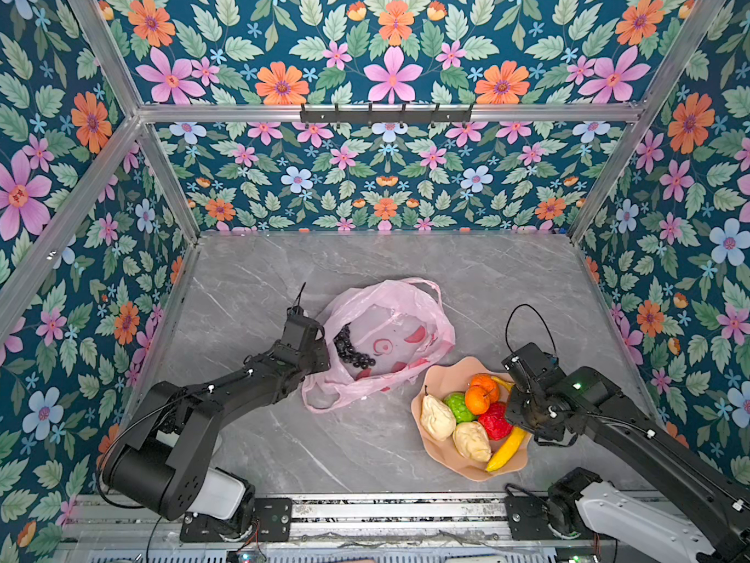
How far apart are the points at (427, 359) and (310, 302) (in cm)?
35.1
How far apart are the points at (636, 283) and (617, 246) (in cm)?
11.8
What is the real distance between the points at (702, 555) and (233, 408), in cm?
59.6
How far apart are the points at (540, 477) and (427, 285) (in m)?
0.465
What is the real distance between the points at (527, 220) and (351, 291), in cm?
63.2
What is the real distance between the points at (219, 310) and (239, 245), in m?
0.239
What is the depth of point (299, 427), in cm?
87.3
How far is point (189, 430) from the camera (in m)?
0.453
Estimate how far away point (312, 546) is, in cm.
73.3
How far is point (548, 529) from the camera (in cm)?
74.0
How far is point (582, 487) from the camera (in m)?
0.652
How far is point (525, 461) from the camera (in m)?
0.767
